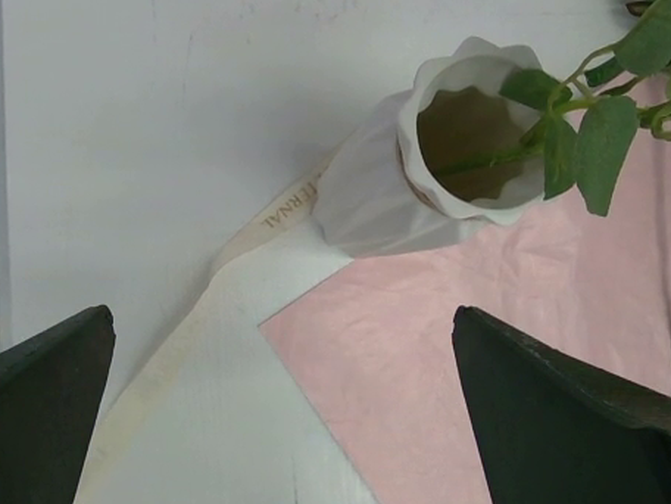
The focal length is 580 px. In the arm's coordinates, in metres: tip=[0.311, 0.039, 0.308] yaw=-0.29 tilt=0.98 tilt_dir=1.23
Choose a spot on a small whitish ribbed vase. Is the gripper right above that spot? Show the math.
Small whitish ribbed vase: pixel (383, 204)
Going straight down, the gripper lands at: (256, 310)
Gap right in the picture ≈ 0.052 m
Gap up in the picture ≈ 0.049 m
Picture right, in the arm's axes = (cos(yaw), sin(yaw)) = (cos(-0.29), sin(-0.29)) = (0.958, -0.286)
Picture up, in the arm's axes = (-sin(yaw), cos(yaw)) = (0.286, 0.958)
Move = gap right × picture right + gap up × picture up = 0.052 × (0.958, -0.286) + 0.049 × (0.286, 0.958) = (0.064, 0.032) m
Target = tip + move = (0.311, 0.039) + (0.064, 0.032) = (0.375, 0.071) m
Length of the move = √(0.064² + 0.032²) = 0.072 m
Lined up (within 0.02 m)? 0.072 ≥ 0.02, so no
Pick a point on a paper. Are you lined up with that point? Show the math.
Paper: pixel (586, 282)
Going straight down, the gripper lands at: (256, 310)
Gap right in the picture ≈ 0.263 m
Gap up in the picture ≈ 0.022 m
Picture right, in the arm's axes = (cos(yaw), sin(yaw)) = (cos(-0.29), sin(-0.29)) = (0.958, -0.286)
Picture up, in the arm's axes = (-sin(yaw), cos(yaw)) = (0.286, 0.958)
Move = gap right × picture right + gap up × picture up = 0.263 × (0.958, -0.286) + 0.022 × (0.286, 0.958) = (0.258, -0.054) m
Target = tip + move = (0.311, 0.039) + (0.258, -0.054) = (0.569, -0.015) m
Length of the move = √(0.258² + (-0.054)²) = 0.264 m
Lined up (within 0.02 m)? 0.264 ≥ 0.02, so no
